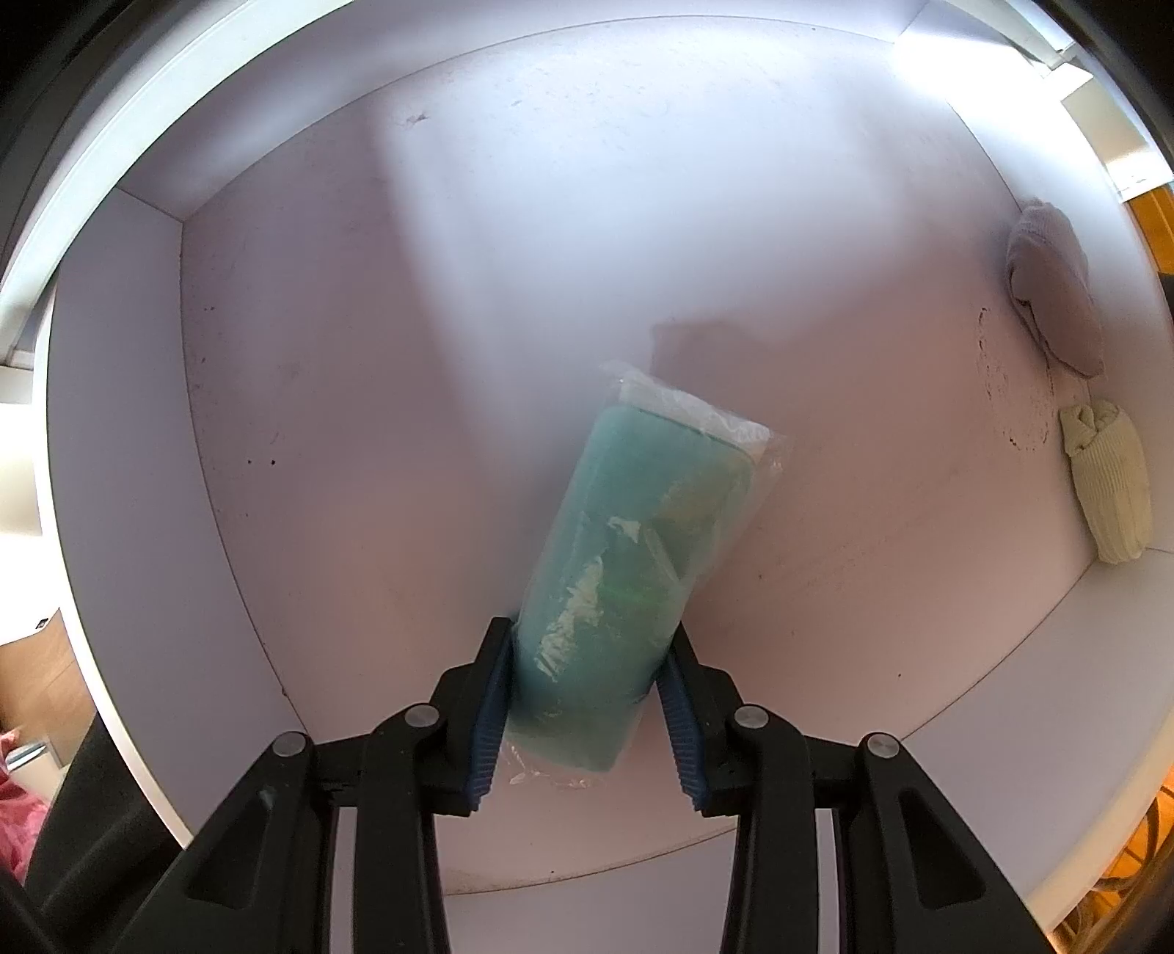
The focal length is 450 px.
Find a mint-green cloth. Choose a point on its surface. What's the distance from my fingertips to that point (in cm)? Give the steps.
Where the fingertips would meet: at (584, 628), depth ≈ 13.1 cm
Mint-green cloth: at (658, 492), depth ≈ 9.6 cm
Forward = object depth - fingertip depth = 9.6 - 13.1 = -3.5 cm
Right of the fingertips ≈ 1.6 cm
Down from the fingertips ≈ -3.9 cm
Distance = √(forward² + right² + down²) = √((-3.5)² + 1.6² + (-3.9)²) = 5.5 cm
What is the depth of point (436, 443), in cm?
12.3
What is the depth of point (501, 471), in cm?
12.4
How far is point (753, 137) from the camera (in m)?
0.113
